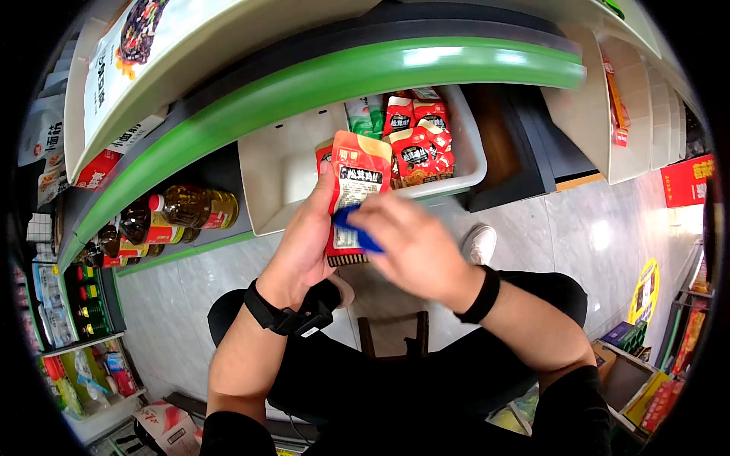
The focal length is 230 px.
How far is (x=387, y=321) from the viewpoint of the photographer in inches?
28.13

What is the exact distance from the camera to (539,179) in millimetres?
301

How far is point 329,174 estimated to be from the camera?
0.23m

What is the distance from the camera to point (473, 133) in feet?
1.35

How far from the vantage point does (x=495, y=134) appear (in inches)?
17.26

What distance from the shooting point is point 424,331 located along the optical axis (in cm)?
60.0

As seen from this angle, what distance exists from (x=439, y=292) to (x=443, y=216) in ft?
1.71

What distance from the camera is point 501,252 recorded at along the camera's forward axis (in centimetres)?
67.2

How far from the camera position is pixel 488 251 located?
63.5 centimetres

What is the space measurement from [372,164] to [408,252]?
11.5 centimetres

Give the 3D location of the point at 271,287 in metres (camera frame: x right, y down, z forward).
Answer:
(-0.094, 0.060, 0.220)

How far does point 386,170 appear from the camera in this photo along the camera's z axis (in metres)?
0.28

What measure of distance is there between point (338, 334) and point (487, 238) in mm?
556

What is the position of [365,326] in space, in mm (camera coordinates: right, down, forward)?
(4, 299, 666)

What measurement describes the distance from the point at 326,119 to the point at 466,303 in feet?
1.47

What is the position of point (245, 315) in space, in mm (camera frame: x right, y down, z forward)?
(-130, 96, 220)

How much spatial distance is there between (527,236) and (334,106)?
72.2cm
